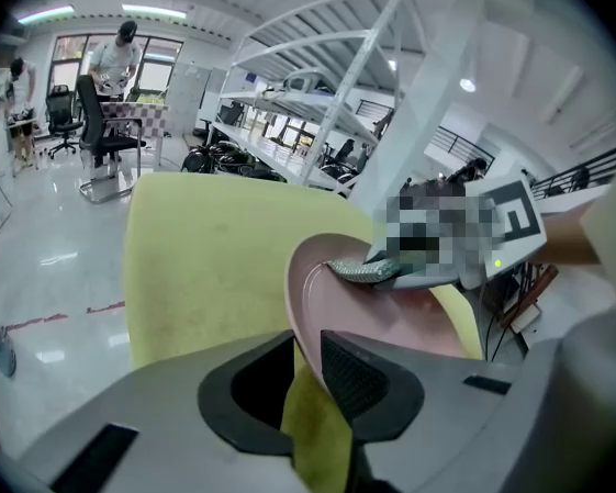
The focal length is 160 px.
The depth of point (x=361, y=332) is 14.7 centimetres.
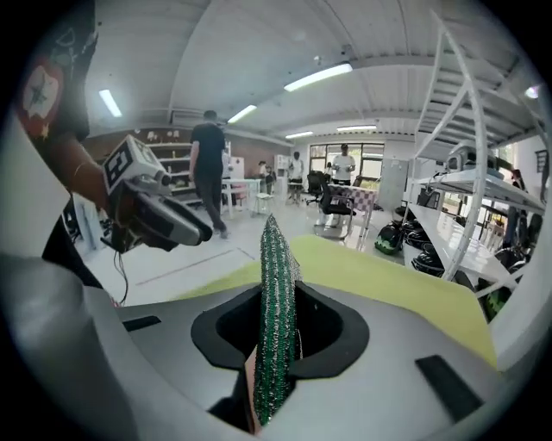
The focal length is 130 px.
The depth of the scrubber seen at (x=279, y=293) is 7.3 centimetres.
